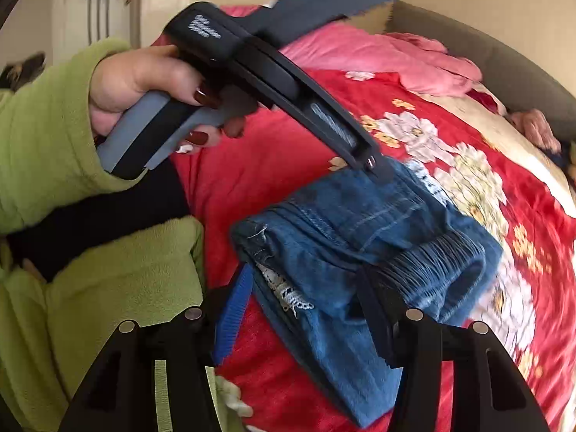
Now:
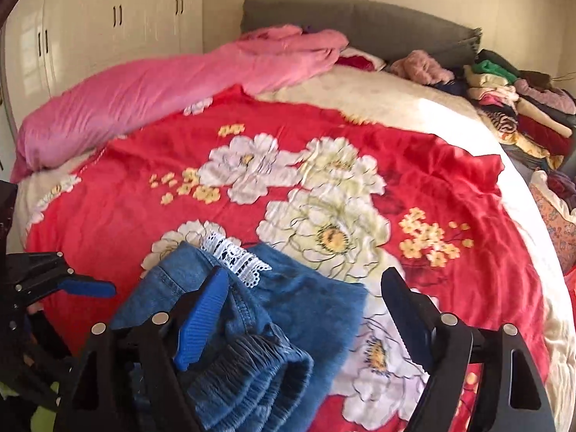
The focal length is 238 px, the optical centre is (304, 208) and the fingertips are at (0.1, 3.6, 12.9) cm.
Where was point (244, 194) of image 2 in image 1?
[419, 154]
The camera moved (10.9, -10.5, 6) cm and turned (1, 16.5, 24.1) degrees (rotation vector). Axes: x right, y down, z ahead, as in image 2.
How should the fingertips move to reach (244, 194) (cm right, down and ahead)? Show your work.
In image 1: (419, 154)
Lens distortion: too large to triangulate
Estimated depth ≈ 30.8 cm
Right of the camera ≈ -8.0 cm
Down from the camera ≈ -1.9 cm
Offset = (right, down, depth) − fingertips = (-8.0, -1.9, 30.8) − (0.1, 3.6, 12.9) = (-8.1, -5.5, 17.9) cm
Between the fingers? no
